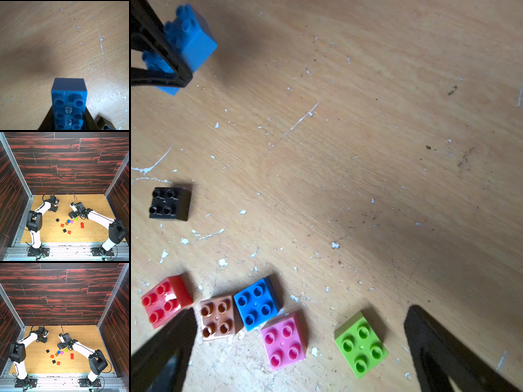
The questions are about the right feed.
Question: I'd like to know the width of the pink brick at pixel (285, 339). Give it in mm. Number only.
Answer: 34

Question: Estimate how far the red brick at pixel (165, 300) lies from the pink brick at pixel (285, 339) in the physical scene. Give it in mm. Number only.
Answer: 117

